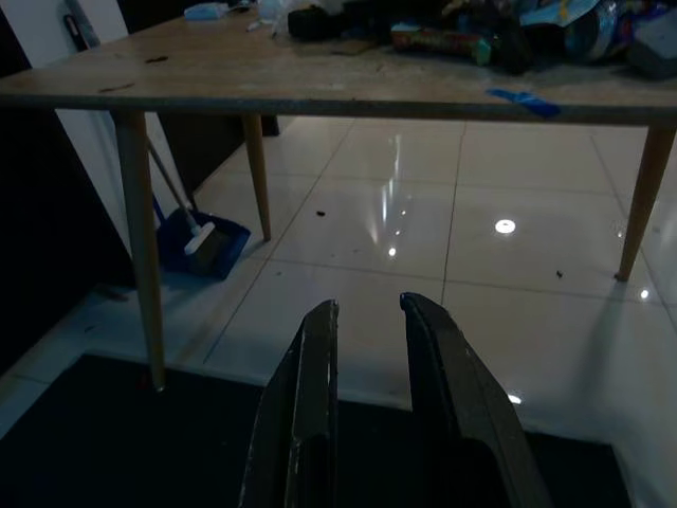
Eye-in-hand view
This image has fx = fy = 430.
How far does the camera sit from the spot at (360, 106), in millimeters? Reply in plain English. From where the picture was taken, the spot at (360, 106) is about 426 millimeters away.
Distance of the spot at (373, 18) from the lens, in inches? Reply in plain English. Relative to the camera, the spot at (373, 18) sits at a depth of 22.9 inches.
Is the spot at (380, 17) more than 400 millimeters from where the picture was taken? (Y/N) Y
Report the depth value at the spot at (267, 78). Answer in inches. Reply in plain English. The spot at (267, 78) appears at a camera distance of 20.4 inches.
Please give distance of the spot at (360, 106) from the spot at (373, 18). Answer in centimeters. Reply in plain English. The 3D distance between the spot at (360, 106) and the spot at (373, 18) comes to 23.2 centimeters.
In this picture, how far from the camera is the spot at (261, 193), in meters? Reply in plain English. In camera coordinates, the spot at (261, 193) has a depth of 1.344 meters.
